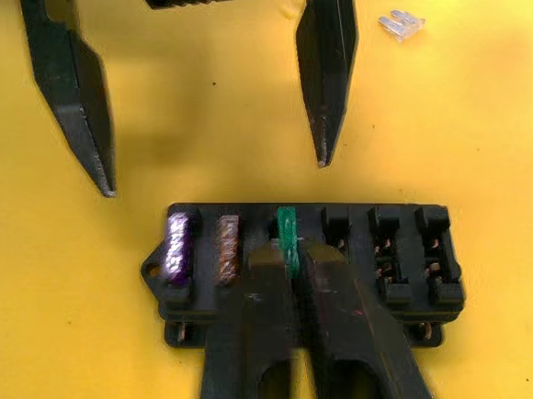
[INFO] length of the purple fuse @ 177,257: 22 mm
